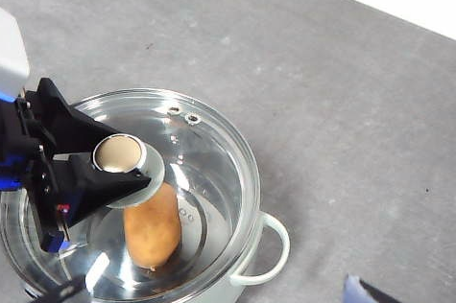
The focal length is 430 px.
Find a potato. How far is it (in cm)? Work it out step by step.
Pixel: (151, 222)
Opposite edges: (125, 231), (180, 223)
Apparent span = √((180 − 125)² + (231 − 223)²) = 56 px
Physical span ≈ 5.4 cm
Distance from the camera = focal length × physical span / apparent span = 430 × 5.4 / 56 = 41.5 cm
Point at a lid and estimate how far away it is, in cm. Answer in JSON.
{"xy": [208, 162], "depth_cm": 45.6}
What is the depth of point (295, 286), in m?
0.495
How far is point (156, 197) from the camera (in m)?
0.423
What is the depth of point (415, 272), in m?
0.499
